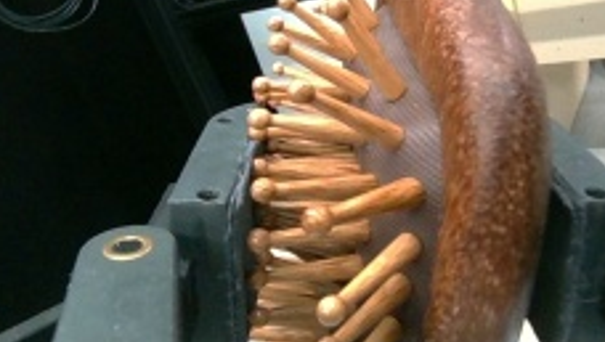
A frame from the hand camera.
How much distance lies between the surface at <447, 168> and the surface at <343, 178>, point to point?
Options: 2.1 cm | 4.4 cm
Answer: 2.1 cm
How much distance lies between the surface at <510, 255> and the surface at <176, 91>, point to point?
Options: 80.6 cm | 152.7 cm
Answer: 152.7 cm
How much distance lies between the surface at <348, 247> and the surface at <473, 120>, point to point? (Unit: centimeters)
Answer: 3.0 cm
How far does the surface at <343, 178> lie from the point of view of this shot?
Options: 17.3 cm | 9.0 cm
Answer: 9.0 cm
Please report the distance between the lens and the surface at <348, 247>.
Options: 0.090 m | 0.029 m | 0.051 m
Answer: 0.090 m
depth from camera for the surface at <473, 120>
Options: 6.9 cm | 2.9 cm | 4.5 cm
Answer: 6.9 cm
